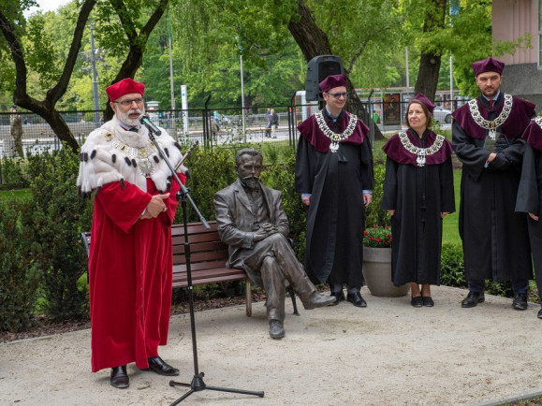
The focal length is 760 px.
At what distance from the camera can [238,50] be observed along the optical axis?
66.7ft

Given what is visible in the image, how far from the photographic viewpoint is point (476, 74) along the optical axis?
7.52m

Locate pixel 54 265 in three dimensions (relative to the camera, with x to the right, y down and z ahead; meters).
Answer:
(-2.08, 0.60, 7.32)

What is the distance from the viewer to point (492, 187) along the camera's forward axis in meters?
7.48

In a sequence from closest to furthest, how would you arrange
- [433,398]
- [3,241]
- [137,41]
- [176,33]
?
[433,398]
[3,241]
[137,41]
[176,33]

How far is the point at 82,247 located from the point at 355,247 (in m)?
2.69

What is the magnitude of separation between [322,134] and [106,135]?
9.51 ft

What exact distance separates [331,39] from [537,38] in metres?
5.95

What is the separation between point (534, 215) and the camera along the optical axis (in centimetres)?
710

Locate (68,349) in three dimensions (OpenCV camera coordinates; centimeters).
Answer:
(-171, 124, 644)

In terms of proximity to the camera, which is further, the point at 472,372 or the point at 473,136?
the point at 473,136

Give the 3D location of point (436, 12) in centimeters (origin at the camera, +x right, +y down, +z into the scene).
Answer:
(456, -524, 2110)

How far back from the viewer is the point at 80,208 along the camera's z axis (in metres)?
7.47

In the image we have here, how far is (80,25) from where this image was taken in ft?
57.4

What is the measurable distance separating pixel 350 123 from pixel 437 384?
10.5 feet

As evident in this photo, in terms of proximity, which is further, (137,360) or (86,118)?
(86,118)

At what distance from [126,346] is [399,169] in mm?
3476

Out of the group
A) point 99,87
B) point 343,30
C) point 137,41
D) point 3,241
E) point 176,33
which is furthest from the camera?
point 99,87

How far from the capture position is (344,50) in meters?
23.3

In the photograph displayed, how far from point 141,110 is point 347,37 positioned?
75.0ft

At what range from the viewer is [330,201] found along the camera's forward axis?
7.67m

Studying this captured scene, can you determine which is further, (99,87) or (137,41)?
(99,87)

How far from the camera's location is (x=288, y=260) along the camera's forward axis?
6796 millimetres
